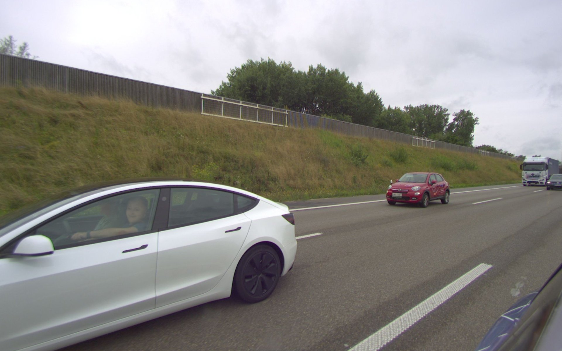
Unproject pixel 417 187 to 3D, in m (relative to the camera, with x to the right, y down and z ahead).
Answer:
(6.41, 0.69, 13.30)

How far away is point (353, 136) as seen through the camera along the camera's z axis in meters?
39.4

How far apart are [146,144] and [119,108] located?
4296mm

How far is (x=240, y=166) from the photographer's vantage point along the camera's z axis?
21569 mm

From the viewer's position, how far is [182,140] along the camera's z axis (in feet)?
67.3

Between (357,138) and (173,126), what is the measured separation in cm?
2508

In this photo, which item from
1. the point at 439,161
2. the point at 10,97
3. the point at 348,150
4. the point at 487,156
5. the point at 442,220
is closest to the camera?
the point at 442,220

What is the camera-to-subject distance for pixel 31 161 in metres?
13.5

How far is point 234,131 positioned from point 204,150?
4798 millimetres

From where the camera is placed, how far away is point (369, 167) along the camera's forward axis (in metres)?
31.5

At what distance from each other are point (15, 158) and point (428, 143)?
6135 centimetres

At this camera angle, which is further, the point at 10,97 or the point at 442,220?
the point at 10,97

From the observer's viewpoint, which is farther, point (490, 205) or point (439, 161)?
point (439, 161)

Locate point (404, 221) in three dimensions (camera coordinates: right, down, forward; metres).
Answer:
(3.98, 1.48, 9.09)

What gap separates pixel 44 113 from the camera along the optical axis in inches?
652

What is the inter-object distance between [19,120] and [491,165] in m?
80.9

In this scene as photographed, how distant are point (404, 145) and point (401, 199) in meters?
37.8

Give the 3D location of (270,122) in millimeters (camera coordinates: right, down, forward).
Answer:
(-709, -5200, 31546)

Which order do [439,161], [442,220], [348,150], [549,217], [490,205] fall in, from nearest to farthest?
[442,220] < [549,217] < [490,205] < [348,150] < [439,161]

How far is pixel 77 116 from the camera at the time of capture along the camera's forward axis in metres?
17.8

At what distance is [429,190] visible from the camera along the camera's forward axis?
1350 centimetres

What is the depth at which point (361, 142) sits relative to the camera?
38.1 meters

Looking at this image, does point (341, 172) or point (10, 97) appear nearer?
point (10, 97)
